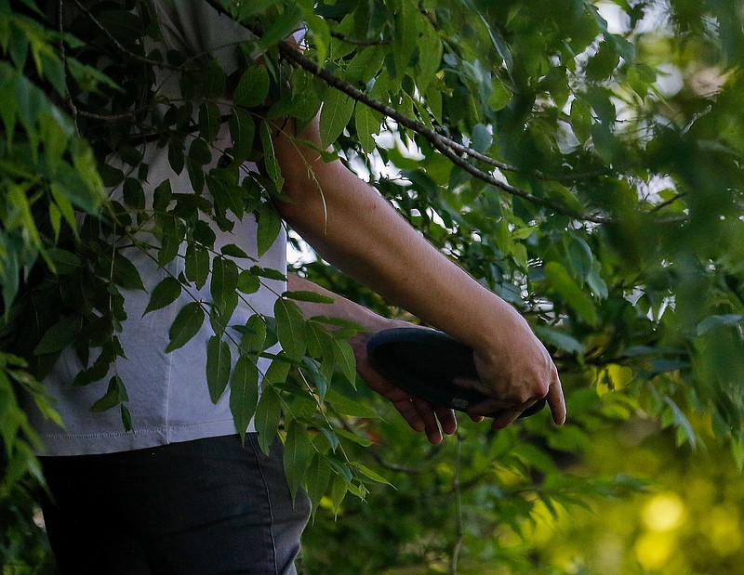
The camera is separated from the green leaf at column 296, row 455 by 1.40 metres.
The black disc golf disc at column 431, row 366 appears at a camera distance of 1.69 metres.
The depth of pixel column 42, row 340 is 1.39 metres.
